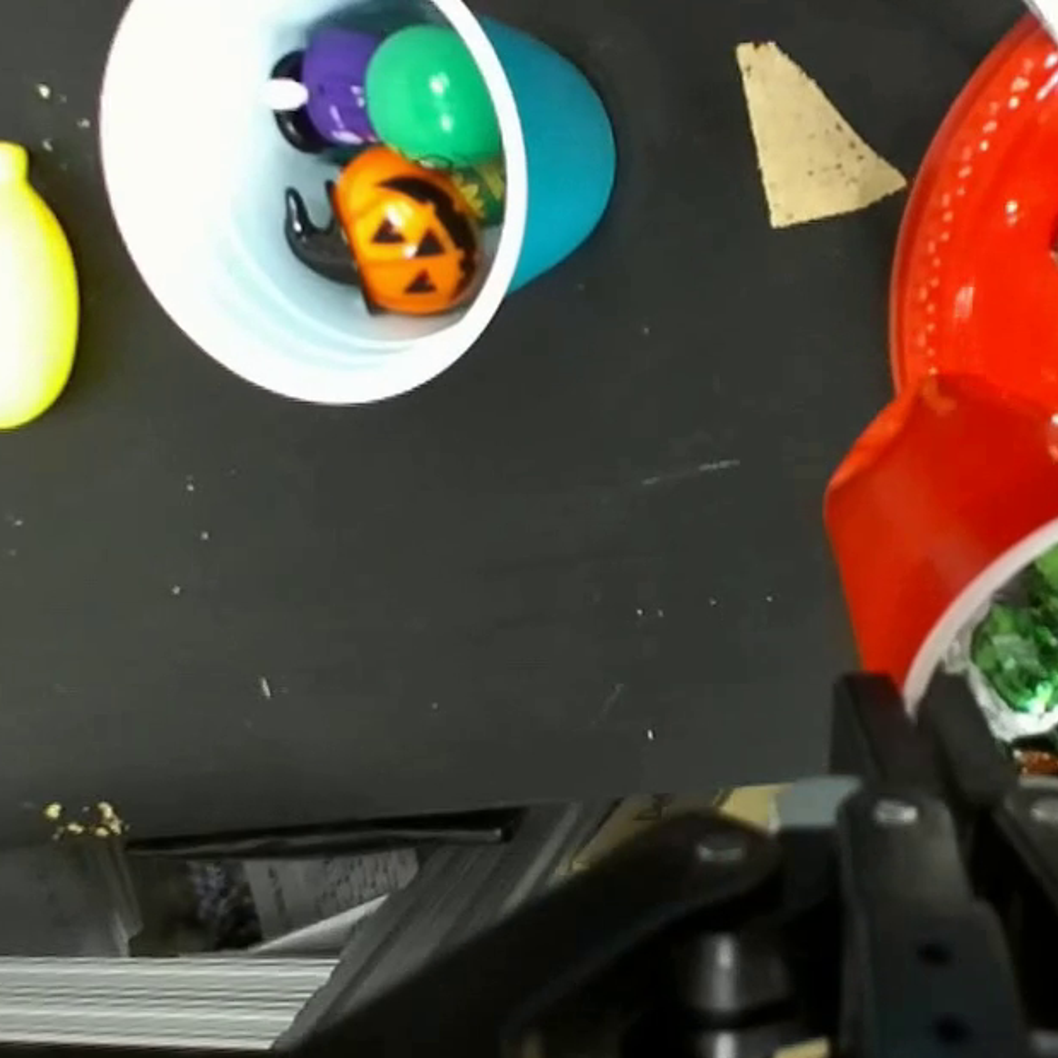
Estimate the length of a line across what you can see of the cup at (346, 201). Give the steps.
Actual size ≈ 12.9 cm
Opposite edges: (111, 201), (607, 201)
Size in pixels = 607 - 111 = 496 px
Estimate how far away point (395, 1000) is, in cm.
10.0
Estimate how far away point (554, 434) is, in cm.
40.8
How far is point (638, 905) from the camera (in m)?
0.111
